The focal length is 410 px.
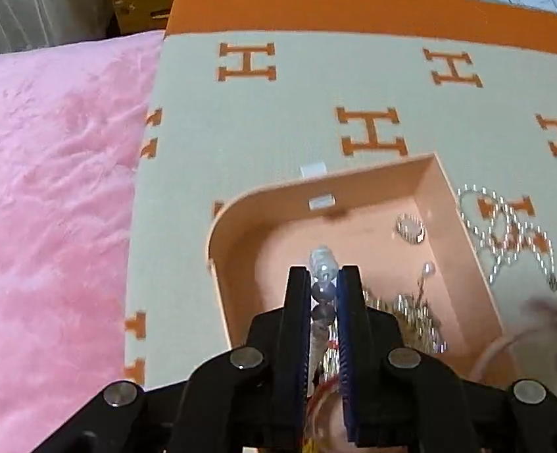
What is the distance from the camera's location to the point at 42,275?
0.37 m

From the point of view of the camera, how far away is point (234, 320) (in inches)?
7.87

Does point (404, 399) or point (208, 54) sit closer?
point (404, 399)

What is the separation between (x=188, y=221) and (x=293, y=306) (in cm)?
15.9

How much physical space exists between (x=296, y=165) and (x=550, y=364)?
21.4cm

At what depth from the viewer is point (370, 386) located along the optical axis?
78mm

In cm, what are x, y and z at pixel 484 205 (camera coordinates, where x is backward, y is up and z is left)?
(-25.0, 1.2, -13.9)

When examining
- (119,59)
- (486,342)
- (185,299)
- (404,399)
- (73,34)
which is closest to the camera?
(404,399)

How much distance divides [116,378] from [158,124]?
228mm

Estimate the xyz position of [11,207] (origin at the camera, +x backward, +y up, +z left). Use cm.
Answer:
(-39.6, 1.3, 31.1)

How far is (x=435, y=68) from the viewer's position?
0.990 feet

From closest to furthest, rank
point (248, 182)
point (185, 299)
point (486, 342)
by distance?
1. point (486, 342)
2. point (185, 299)
3. point (248, 182)

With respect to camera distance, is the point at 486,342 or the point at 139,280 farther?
the point at 139,280

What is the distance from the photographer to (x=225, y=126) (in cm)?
27.8

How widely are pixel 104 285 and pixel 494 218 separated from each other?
34.3cm

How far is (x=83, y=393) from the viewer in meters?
0.32

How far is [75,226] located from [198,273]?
22.6cm

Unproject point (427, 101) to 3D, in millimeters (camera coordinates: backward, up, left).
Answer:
(-287, 96, -114)

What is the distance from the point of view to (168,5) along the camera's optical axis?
105.2 centimetres

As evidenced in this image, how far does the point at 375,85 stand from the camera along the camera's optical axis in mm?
292

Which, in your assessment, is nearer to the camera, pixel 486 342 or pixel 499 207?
pixel 486 342

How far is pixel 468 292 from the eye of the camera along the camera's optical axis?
0.20 m

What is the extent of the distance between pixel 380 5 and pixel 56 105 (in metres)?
0.41
